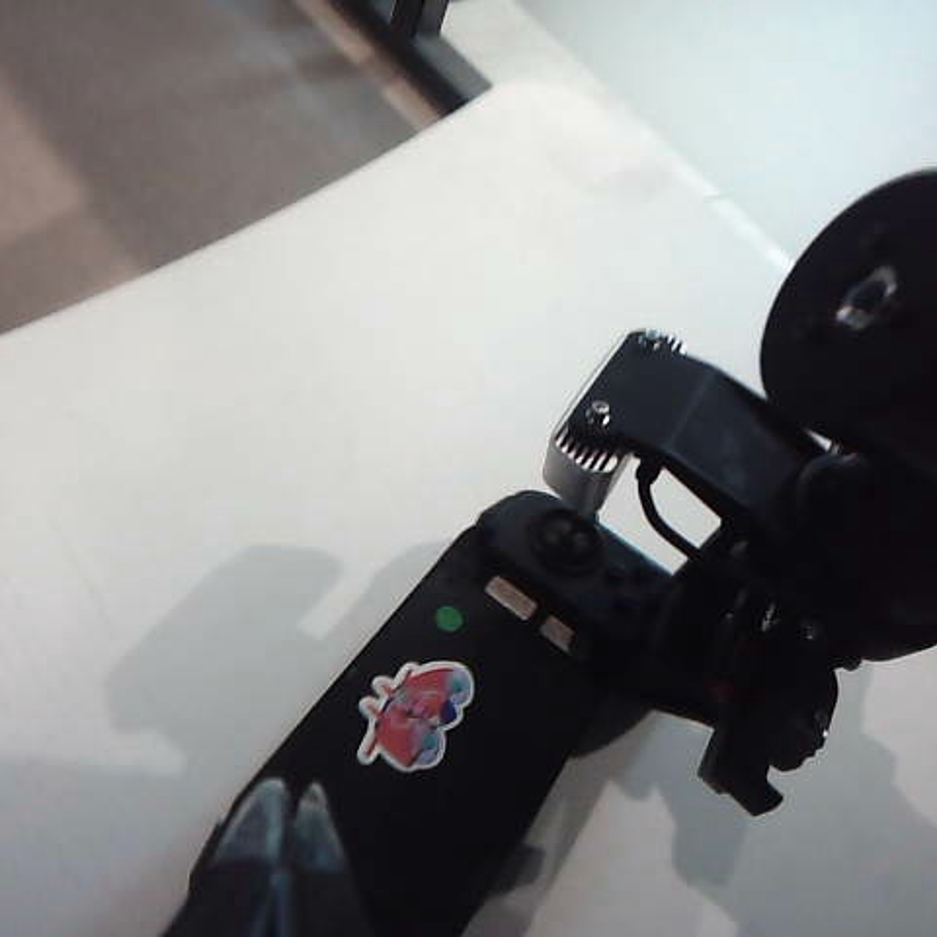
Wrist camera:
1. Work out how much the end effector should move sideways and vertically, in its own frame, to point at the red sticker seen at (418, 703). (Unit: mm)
23 millimetres to the right / 145 millimetres down.
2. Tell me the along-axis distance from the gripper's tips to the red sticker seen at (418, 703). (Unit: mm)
170 millimetres.
